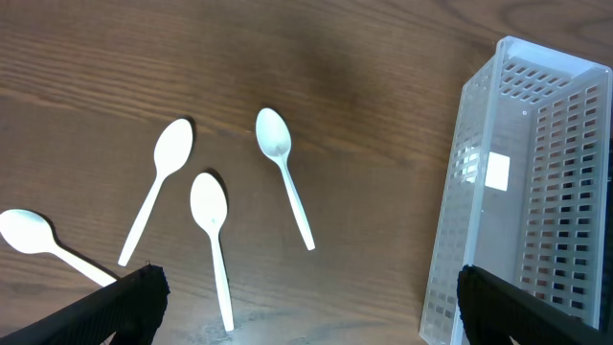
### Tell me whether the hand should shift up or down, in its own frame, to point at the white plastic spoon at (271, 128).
To aim directly at the white plastic spoon at (271, 128), the end effector must shift, in its own frame, down.

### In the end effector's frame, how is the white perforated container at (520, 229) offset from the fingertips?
Move the gripper 26.2 cm right, 15.7 cm down and 24.2 cm forward.

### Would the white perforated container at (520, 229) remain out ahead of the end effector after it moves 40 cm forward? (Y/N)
N

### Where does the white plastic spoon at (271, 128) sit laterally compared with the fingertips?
Close to 4.4 cm left.

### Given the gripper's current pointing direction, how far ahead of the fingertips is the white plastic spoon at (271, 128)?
Approximately 27.7 cm.

